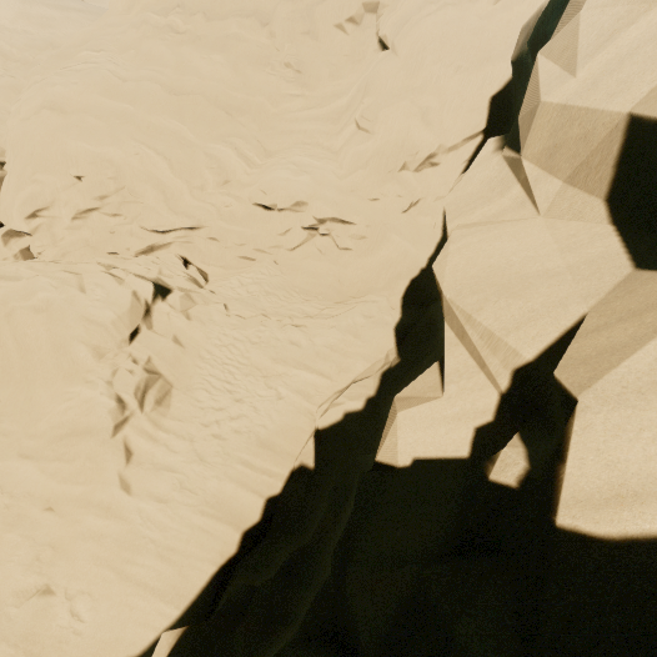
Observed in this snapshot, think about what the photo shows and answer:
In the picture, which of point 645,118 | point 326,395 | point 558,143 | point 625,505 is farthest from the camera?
point 326,395

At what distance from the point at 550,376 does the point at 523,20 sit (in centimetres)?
1423

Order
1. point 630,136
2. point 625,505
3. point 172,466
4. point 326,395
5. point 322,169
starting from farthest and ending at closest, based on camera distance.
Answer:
point 322,169 > point 326,395 > point 172,466 > point 630,136 > point 625,505

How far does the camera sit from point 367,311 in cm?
1485

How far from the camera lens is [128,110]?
603 inches

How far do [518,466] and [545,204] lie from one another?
302 centimetres

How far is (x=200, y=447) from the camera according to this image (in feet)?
36.2

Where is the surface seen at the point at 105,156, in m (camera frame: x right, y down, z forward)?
(-8.70, -6.73, 14.97)

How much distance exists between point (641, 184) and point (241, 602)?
7.07m

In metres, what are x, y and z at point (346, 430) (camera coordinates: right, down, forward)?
(0.46, 2.57, 10.49)

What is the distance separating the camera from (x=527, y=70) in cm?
990

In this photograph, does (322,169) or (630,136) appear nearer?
(630,136)

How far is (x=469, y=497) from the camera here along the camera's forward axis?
3.11 meters

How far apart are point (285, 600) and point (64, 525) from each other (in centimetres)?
756

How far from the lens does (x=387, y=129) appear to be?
1380cm

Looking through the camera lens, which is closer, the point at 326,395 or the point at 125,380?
the point at 125,380

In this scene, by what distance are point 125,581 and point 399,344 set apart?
10.2m

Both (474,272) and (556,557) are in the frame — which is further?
(474,272)

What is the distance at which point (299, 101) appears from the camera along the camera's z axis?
1647cm

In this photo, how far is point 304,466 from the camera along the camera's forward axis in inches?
443

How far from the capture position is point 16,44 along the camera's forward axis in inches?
943

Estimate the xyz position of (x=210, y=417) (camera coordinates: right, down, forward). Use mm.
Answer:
(-3425, 2540, 11691)

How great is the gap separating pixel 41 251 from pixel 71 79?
7.78 meters
